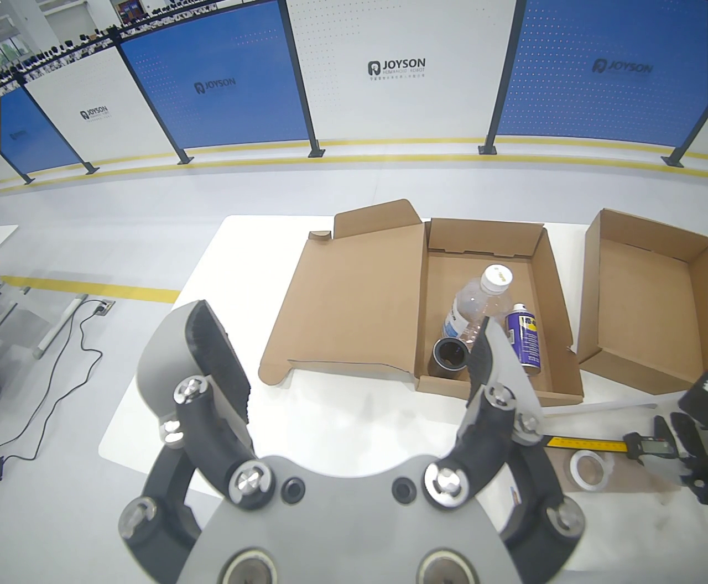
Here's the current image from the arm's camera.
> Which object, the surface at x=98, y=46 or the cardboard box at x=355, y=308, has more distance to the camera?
the surface at x=98, y=46
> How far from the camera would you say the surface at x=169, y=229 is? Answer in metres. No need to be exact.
about 2.07 metres
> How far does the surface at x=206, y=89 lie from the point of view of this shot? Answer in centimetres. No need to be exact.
about 216 centimetres
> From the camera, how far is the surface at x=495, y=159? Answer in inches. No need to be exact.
about 80 inches
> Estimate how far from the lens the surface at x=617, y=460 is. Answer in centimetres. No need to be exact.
about 32 centimetres
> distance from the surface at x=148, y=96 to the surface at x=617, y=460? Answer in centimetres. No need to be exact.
about 363 centimetres
